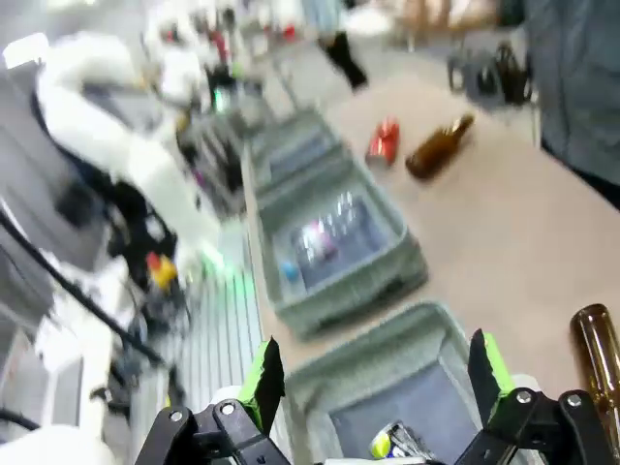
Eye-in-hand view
Please compute the straight-line distance between the red can at x=385, y=139 and the printed can at x=397, y=442. Measure in cm. Return JSON.
Answer: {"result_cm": 56}
Which is nearer to the camera, would you say: the printed can at x=397, y=442 or the red can at x=385, y=139? Return JSON.
Answer: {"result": "printed can"}
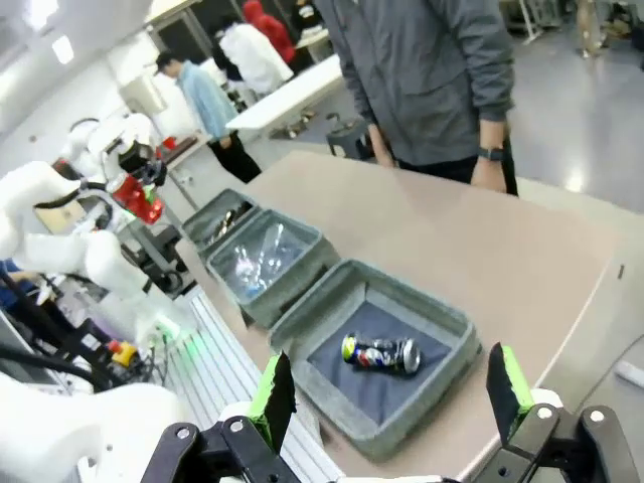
Please compute the straight-line distance between the dark can at x=379, y=353 and the red can at x=141, y=198. Measure in cm. Return JSON.
Answer: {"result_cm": 53}
Which is nearer to the camera, would you say: the dark can at x=379, y=353 or the red can at x=141, y=198? Return JSON.
Answer: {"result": "dark can"}
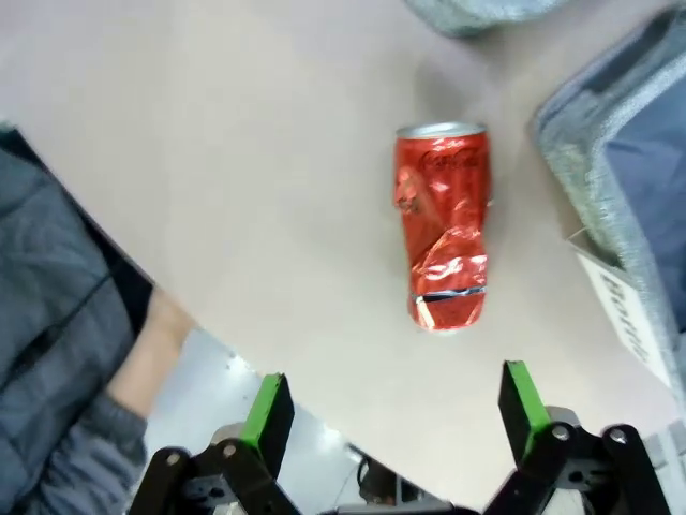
Please compute the straight-line distance between the red can at x=444, y=223 and the point at x=289, y=256. Measure in cm. Return JSON.
Answer: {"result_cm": 13}
Which is nearer to the camera, would you say: the point at x=289, y=256 or the red can at x=444, y=223? Return JSON.
Answer: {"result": "red can at x=444, y=223"}
